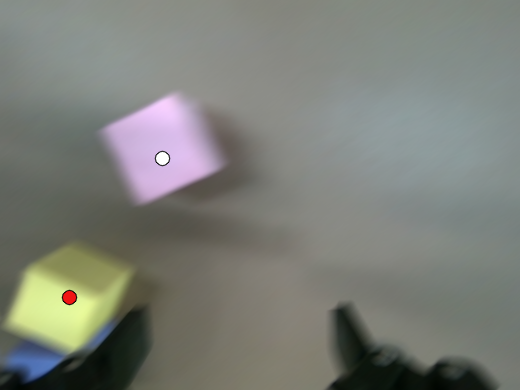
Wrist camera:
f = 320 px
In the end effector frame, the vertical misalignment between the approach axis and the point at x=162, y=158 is 0.08 m up.
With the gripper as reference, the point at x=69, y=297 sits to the left.
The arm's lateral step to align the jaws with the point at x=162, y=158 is 0.06 m left.
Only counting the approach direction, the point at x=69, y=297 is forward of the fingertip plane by 0.09 m.
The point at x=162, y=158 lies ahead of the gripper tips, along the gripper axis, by 0.08 m.
